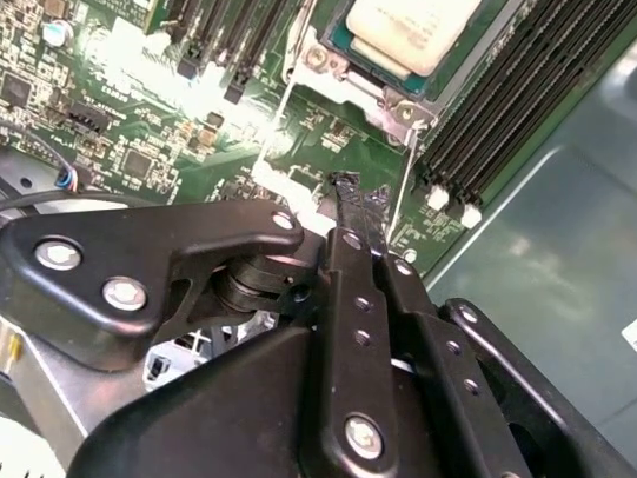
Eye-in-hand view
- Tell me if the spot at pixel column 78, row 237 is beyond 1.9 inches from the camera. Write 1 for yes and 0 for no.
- 1
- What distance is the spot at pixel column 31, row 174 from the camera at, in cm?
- 23.5 centimetres.
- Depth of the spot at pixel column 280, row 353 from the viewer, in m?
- 0.079 metres.
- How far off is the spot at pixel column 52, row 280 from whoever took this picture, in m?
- 0.065 metres.
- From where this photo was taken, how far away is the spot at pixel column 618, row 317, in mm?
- 155 millimetres.
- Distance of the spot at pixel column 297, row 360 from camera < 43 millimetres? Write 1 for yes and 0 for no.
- 0
